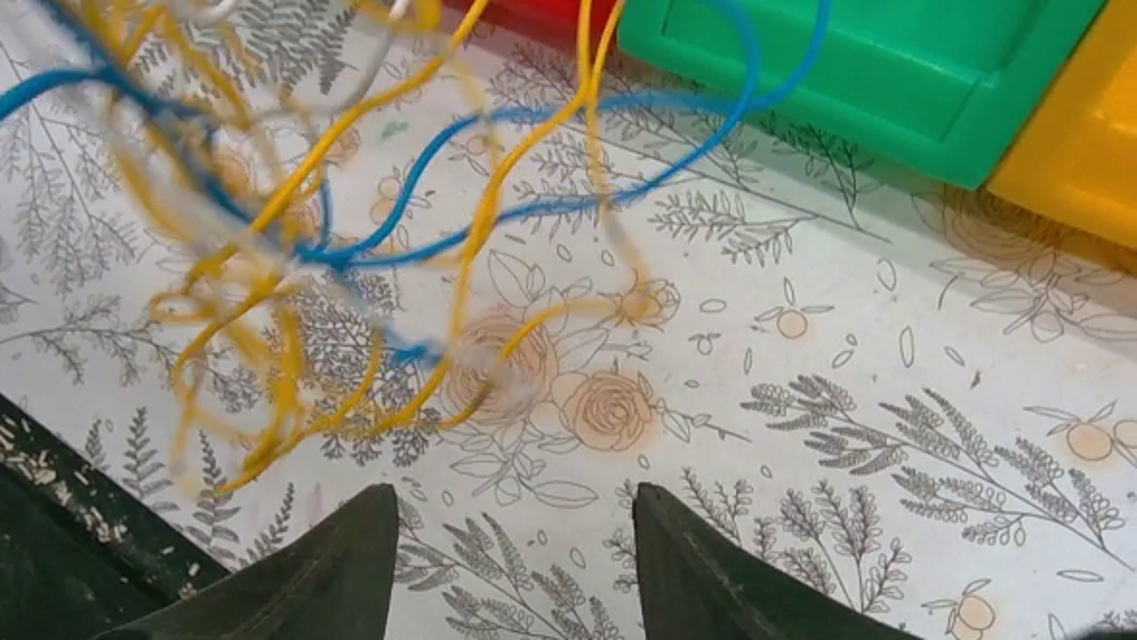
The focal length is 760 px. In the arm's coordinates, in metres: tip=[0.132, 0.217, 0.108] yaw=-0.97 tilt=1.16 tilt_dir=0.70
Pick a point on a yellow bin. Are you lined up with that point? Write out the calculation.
Yellow bin: at (1070, 166)
Spot straight below the gripper: (585, 548)
Offset right in the picture ≈ 0.137 m
Offset up in the picture ≈ 0.093 m
Picture right, in the arm's axes = (cos(yaw), sin(yaw)) = (cos(-0.97), sin(-0.97)) = (0.565, -0.825)
Picture up, in the arm's axes = (-sin(yaw), cos(yaw)) = (0.825, 0.565)
Move = offset right * picture right + offset up * picture up = 0.137 * (0.565, -0.825) + 0.093 * (0.825, 0.565) = (0.154, -0.060) m
New position = tip + move = (0.132, 0.217) + (0.154, -0.060) = (0.286, 0.157) m
Length of the move = sqrt(0.154^2 + (-0.060)^2) = 0.165 m
Lined up (within 0.02 m)? 0.165 >= 0.02, so no
